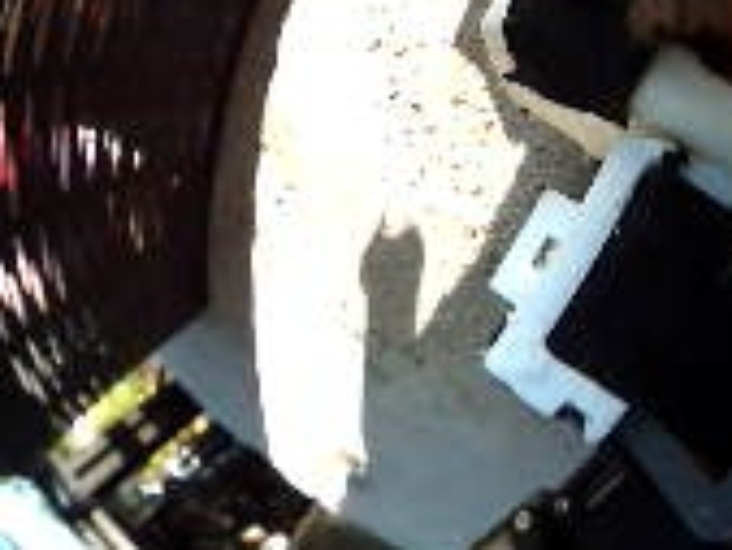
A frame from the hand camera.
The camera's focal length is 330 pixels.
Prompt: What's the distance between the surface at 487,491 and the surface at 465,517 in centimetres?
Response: approx 4.2 centimeters

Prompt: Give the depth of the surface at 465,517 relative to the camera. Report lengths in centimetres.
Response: It's 16.7 centimeters away.

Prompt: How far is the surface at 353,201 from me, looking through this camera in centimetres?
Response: That's 11.0 centimeters.

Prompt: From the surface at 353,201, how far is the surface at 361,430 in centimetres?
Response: About 12.2 centimeters.

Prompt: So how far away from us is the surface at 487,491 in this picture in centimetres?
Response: It's 14.5 centimeters away.

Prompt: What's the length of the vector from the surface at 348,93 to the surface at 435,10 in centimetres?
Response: Around 3.6 centimeters.

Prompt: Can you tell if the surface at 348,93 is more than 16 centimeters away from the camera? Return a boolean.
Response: false

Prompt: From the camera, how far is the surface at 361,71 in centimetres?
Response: Depth: 9.0 centimeters.

